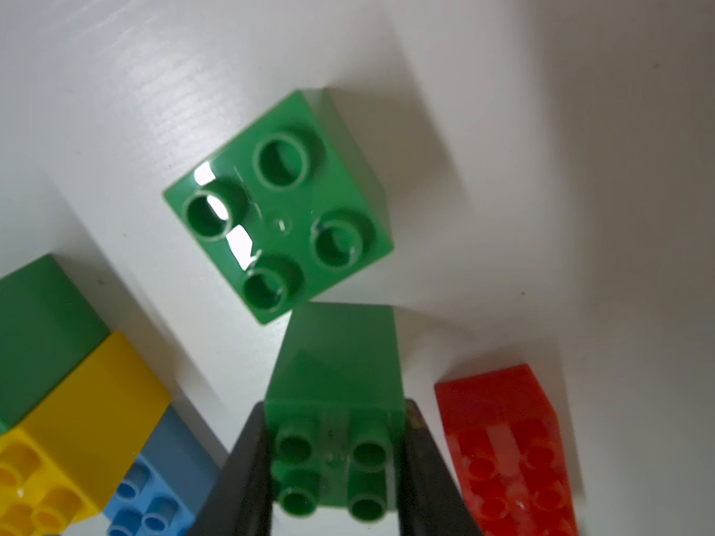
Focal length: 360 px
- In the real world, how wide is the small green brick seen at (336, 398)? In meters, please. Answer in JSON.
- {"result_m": 0.031}
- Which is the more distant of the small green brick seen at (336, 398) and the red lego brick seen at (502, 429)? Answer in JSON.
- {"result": "red lego brick"}
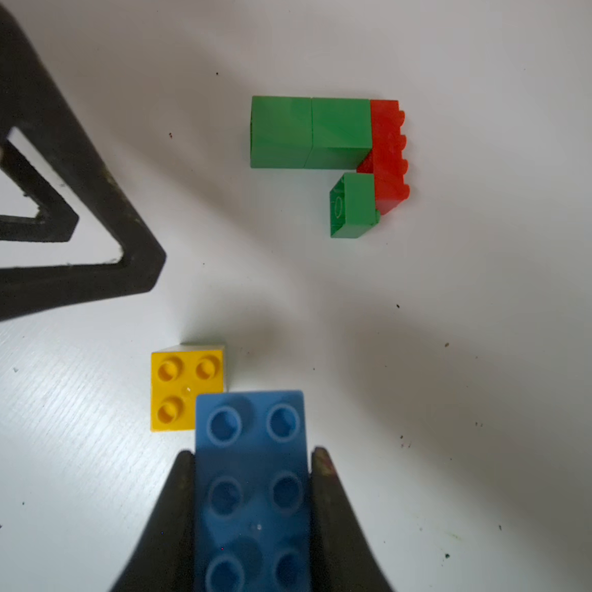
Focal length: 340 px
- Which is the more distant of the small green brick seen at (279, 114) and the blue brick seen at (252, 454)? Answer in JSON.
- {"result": "small green brick"}
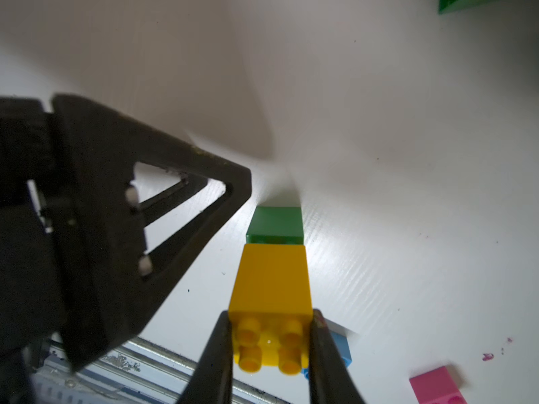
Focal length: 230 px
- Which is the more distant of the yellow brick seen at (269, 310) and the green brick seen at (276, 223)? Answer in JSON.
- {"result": "green brick"}
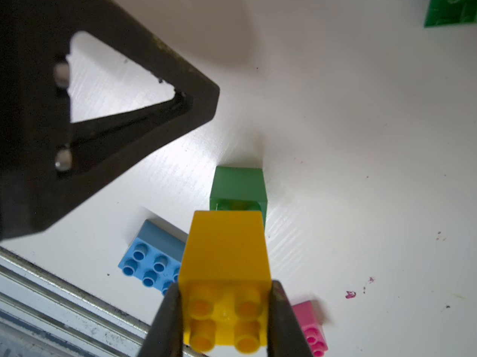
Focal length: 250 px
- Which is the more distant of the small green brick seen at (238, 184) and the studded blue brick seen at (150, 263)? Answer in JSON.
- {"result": "studded blue brick"}
